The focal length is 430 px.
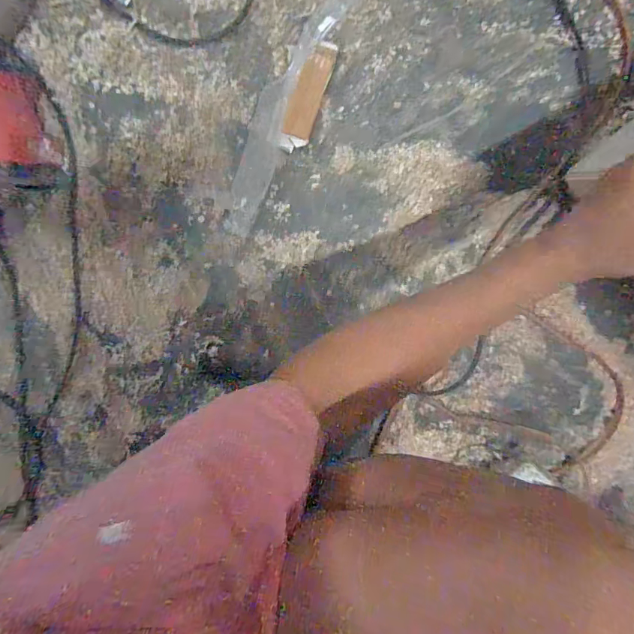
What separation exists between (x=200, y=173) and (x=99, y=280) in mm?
189

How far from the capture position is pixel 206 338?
1.872 feet

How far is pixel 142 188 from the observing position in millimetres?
513

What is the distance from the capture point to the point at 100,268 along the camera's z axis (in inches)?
21.27

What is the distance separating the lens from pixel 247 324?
57.1 cm

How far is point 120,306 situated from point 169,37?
1.115ft

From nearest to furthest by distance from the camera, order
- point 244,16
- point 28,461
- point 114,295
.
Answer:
1. point 244,16
2. point 114,295
3. point 28,461

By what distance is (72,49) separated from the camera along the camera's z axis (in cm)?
45.9

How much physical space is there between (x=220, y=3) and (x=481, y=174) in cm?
37.1

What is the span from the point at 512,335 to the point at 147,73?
0.562 metres

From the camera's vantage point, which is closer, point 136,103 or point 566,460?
point 136,103

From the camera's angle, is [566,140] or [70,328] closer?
[566,140]

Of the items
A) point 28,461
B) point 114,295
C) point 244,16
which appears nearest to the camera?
point 244,16

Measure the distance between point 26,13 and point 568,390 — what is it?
2.674 feet

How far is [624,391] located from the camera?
1.853 feet

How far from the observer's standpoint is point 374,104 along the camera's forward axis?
47.8cm

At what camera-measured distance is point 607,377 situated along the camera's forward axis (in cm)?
55.7

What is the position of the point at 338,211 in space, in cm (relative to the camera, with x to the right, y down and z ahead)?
(2.8, -13.7, 52.3)

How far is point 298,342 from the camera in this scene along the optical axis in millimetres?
571

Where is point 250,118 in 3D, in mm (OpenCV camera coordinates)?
(-82, -246, 489)

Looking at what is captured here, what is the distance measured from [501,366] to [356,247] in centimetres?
24.7

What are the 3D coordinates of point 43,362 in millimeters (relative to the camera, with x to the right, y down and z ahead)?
(-362, 52, 588)

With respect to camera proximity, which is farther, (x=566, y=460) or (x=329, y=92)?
(x=566, y=460)
